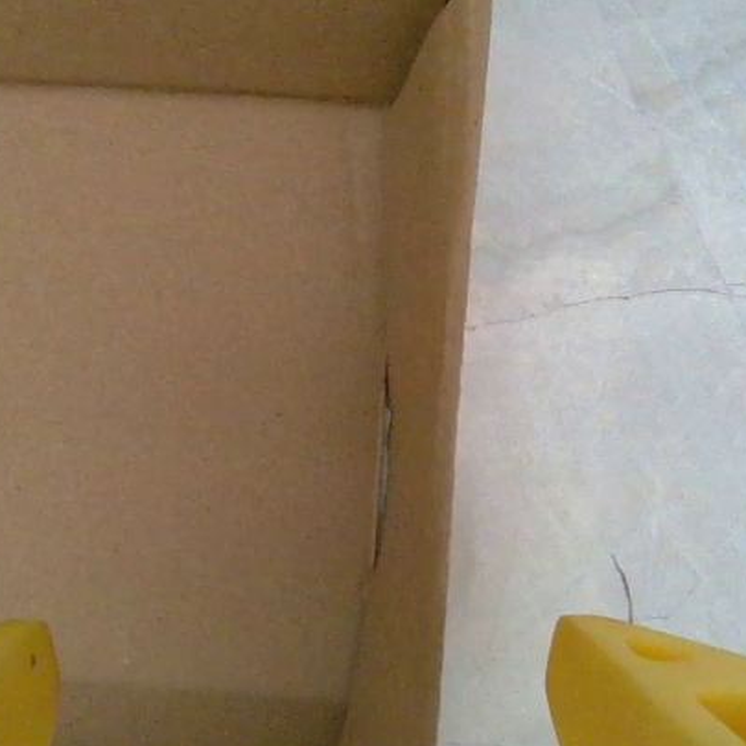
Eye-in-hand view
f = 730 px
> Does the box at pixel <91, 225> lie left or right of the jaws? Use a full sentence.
With respect to the fingers, the box at pixel <91, 225> is located on the left.
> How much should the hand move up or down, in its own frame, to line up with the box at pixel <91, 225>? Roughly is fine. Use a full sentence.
In the gripper frame, the vertical correction needed to align with the box at pixel <91, 225> is 0.03 metres up.
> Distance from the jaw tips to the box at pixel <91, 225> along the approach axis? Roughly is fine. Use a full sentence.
Projected onto the approach axis, the distance from the fingertips to the box at pixel <91, 225> comes to 0.09 metres.
